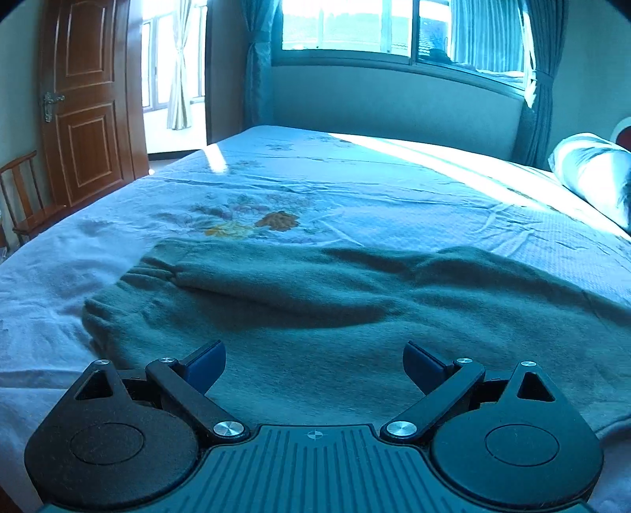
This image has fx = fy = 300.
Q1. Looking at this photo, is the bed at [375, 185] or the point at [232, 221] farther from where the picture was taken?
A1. the bed at [375, 185]

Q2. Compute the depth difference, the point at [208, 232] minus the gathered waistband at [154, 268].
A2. 14.4 centimeters

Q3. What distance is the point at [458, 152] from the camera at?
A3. 101.6 centimeters

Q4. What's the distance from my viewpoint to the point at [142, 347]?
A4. 14.8 centimeters

